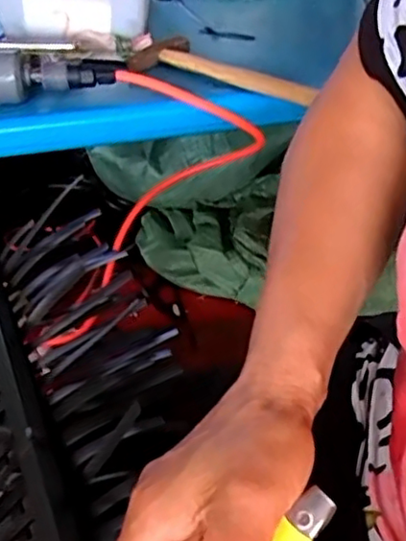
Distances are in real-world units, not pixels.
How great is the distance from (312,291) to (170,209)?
1011 millimetres

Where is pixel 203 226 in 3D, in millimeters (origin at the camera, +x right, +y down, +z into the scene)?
(2, -80, 1181)

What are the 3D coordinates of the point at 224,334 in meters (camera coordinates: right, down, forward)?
(0.036, 0.110, 1.094)

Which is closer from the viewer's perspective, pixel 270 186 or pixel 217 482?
pixel 217 482

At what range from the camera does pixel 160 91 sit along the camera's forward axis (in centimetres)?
66.9

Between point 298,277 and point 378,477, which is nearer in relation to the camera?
point 298,277

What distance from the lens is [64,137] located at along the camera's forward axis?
2.154ft

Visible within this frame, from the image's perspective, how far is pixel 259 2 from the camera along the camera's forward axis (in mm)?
962

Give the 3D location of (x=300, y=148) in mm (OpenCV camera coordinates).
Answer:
(52, -64, 340)

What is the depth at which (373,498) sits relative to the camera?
1.068 feet

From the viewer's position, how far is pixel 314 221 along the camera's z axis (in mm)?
302

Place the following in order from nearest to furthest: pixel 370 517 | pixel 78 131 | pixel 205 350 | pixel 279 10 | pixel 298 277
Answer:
pixel 298 277
pixel 370 517
pixel 78 131
pixel 279 10
pixel 205 350

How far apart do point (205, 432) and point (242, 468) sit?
29 millimetres

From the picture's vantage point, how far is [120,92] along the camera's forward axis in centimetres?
66.1

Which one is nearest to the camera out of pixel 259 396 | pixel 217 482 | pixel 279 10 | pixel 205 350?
pixel 217 482

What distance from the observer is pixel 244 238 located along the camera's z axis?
1132 mm

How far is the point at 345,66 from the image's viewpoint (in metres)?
0.340

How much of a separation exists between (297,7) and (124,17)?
0.314m

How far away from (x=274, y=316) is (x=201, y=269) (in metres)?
0.884

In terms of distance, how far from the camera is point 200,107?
0.667 metres

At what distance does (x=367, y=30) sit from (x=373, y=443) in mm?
222

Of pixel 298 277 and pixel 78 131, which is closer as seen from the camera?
pixel 298 277

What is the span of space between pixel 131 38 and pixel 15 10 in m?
0.149
